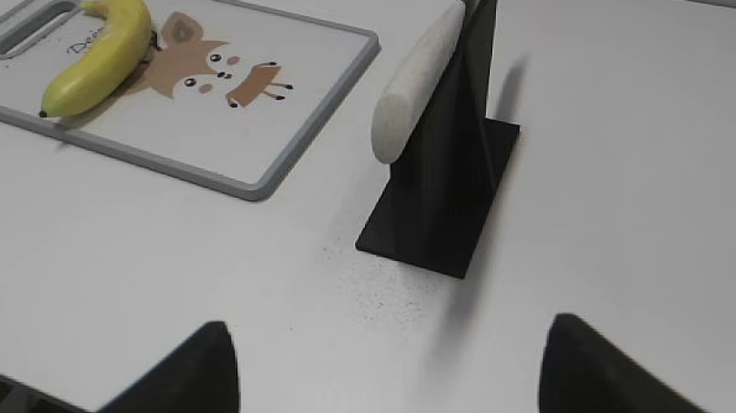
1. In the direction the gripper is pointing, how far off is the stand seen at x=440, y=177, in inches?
10.4 inches ahead.
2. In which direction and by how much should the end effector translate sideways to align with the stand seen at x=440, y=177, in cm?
Maybe 3.6 centimetres to the right.
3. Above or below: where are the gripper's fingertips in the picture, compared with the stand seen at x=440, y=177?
In the picture, the gripper's fingertips are below the stand seen at x=440, y=177.
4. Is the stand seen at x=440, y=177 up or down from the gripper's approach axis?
Move the gripper down.
